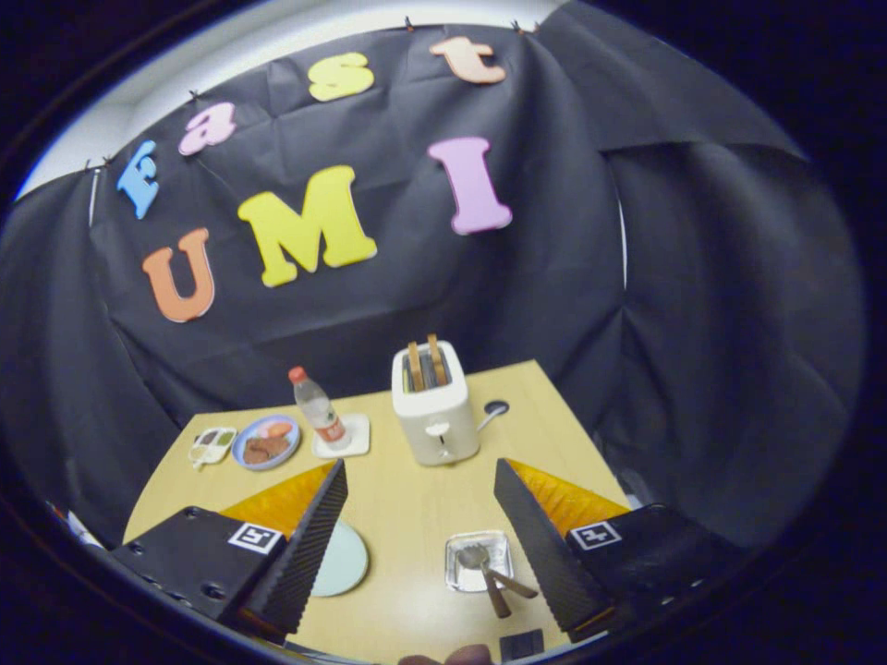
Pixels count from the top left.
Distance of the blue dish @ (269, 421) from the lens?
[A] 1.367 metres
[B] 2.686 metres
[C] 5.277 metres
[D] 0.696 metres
D
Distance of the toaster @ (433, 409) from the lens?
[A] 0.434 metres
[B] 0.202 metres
A
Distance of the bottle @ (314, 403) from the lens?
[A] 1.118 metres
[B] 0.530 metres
B
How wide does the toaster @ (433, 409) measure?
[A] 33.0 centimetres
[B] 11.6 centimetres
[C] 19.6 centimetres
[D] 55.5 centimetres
B
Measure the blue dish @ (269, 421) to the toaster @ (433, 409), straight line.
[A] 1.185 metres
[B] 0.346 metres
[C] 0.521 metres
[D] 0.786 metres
C
